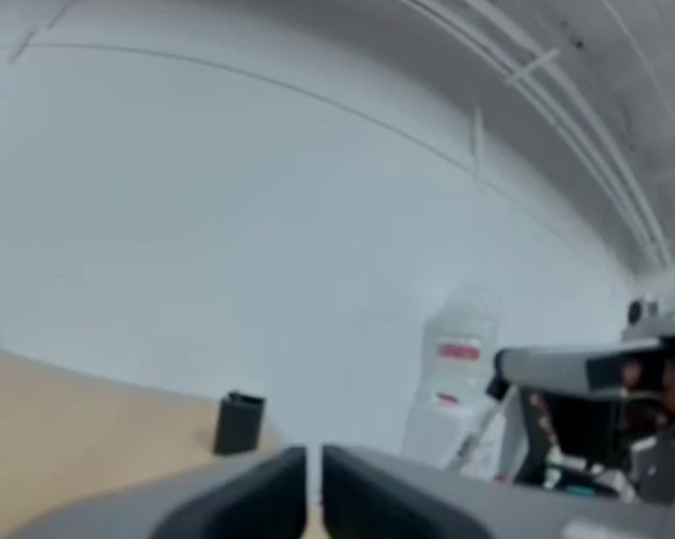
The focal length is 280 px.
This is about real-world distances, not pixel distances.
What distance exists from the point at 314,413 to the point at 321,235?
0.697 m

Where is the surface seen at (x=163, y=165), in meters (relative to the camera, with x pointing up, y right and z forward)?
(0.414, -0.645, 0.931)

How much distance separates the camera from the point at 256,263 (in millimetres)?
1001

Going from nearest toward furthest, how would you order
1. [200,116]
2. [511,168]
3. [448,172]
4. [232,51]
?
[200,116]
[232,51]
[448,172]
[511,168]

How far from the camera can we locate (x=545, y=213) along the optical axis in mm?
1949

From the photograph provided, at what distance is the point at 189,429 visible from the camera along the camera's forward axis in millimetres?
521

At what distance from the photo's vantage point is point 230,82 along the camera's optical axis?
1.113 metres

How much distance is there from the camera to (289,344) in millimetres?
989

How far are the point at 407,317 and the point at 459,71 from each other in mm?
1963

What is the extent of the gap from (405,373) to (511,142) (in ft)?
6.367

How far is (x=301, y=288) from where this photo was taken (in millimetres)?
1050

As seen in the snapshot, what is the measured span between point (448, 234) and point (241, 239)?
3.338 ft

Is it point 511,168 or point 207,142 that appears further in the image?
point 511,168

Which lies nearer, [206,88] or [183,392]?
[183,392]

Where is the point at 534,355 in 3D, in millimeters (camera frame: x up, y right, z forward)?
(-50, 124, 152)

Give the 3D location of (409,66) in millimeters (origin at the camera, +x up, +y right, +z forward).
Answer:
(1317, 476, 1640)

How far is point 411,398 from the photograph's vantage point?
3.794 feet

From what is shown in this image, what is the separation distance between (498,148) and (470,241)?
0.898 meters

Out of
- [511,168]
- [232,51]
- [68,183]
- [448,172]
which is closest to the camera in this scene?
[68,183]

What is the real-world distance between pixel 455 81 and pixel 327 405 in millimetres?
2258

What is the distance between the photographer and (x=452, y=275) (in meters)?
1.379

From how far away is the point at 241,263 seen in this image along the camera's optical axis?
0.979 meters

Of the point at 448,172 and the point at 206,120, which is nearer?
the point at 206,120
